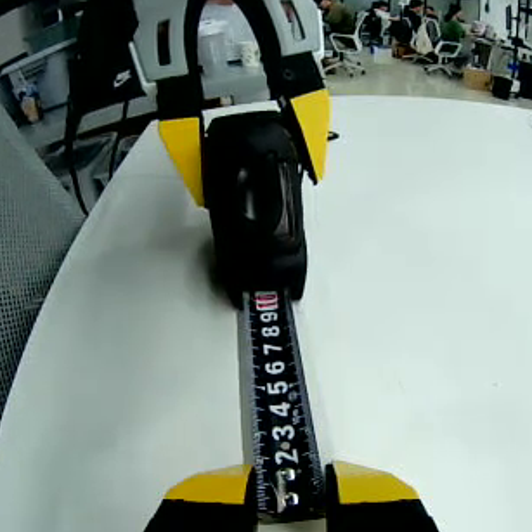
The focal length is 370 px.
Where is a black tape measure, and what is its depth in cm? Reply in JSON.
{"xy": [288, 470], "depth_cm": 11.5}
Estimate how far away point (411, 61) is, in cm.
376.2
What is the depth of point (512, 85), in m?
3.055
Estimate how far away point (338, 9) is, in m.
3.331
